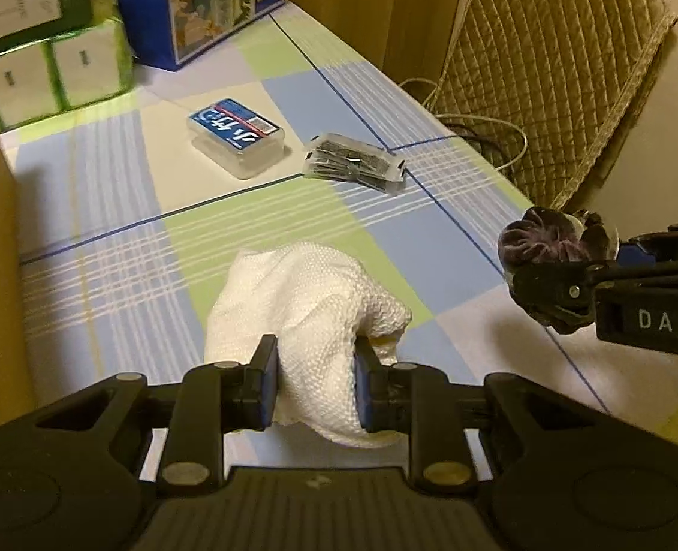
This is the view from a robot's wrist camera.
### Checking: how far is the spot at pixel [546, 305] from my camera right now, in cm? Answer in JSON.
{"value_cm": 18.5}

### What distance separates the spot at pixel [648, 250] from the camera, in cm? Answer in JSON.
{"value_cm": 17.1}

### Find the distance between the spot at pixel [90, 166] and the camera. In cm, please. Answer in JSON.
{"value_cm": 37.3}

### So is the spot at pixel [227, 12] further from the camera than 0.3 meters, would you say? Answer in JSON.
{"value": true}

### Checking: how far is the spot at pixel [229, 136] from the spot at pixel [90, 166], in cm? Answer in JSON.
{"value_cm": 14.5}

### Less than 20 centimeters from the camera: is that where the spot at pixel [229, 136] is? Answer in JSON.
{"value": false}

